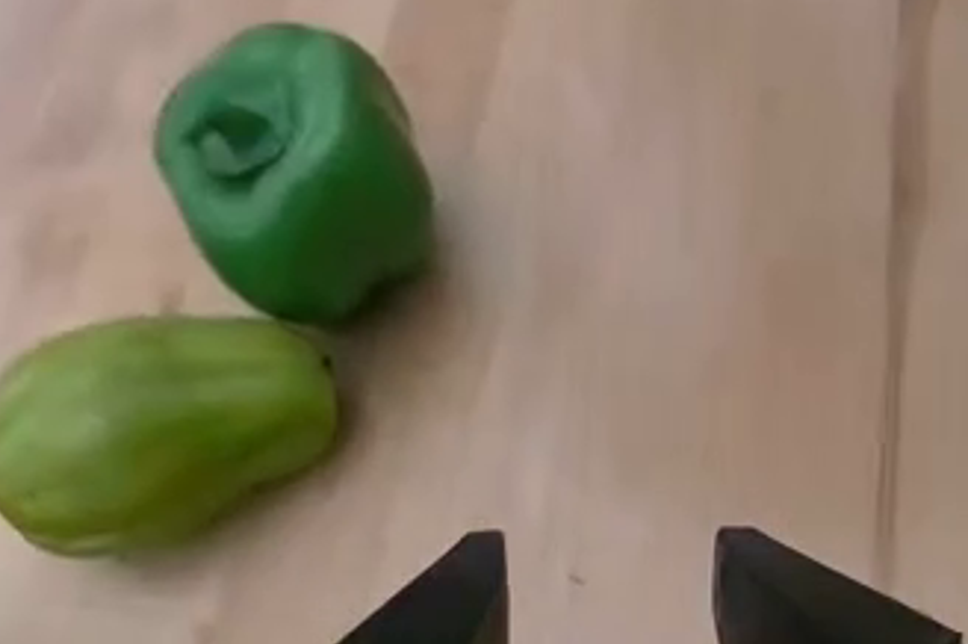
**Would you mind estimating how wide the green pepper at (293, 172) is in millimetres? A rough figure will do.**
~70 mm

